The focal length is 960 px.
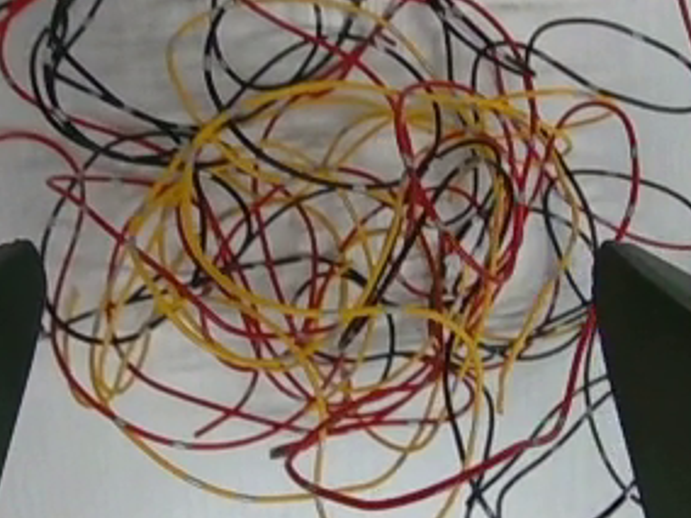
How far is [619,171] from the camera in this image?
0.925 feet

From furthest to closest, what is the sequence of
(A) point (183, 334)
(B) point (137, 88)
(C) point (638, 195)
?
(C) point (638, 195), (A) point (183, 334), (B) point (137, 88)

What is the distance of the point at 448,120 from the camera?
0.854 ft

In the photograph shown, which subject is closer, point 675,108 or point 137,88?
point 137,88

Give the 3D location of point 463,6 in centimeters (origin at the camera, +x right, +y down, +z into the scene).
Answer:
(3.0, -6.8, 25.2)

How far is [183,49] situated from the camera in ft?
0.775

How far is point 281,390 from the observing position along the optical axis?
0.273 meters

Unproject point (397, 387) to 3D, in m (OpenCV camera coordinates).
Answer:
(0.013, 0.037, 0.281)

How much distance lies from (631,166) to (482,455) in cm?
10.0

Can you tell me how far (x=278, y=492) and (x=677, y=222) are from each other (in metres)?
0.145

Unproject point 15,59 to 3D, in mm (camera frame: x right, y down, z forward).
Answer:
(-83, -49, 226)

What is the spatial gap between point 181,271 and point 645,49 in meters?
0.146

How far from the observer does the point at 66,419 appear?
263 mm

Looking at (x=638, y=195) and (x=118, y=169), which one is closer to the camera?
(x=118, y=169)

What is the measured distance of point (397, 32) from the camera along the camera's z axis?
9.81 inches

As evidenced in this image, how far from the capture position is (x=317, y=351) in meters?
0.270

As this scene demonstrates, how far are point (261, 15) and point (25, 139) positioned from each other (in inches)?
2.64

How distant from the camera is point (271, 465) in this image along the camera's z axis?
284mm

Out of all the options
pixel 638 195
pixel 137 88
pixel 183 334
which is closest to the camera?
pixel 137 88

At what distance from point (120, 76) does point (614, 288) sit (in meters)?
0.144

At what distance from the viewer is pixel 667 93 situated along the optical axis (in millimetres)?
277

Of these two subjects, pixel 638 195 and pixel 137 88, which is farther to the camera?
pixel 638 195

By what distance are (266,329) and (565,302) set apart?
9.3 cm
